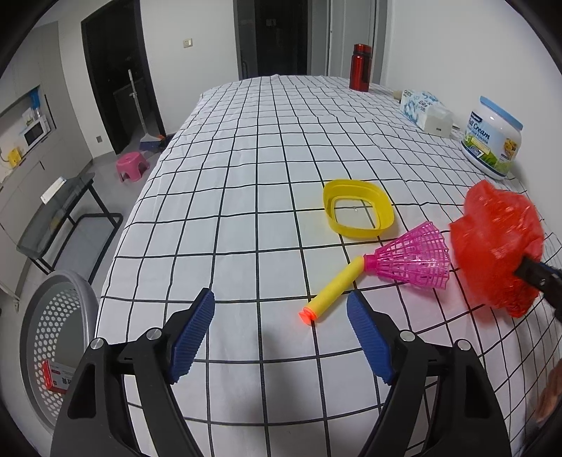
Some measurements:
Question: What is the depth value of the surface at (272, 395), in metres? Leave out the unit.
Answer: 0.113

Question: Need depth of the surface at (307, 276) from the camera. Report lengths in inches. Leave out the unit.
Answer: 6.7

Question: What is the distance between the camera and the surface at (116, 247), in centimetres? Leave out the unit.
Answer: 111.0

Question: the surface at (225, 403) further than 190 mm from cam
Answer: No.

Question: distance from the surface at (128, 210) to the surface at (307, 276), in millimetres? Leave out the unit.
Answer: 1664

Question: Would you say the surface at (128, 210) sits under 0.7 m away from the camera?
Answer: No.

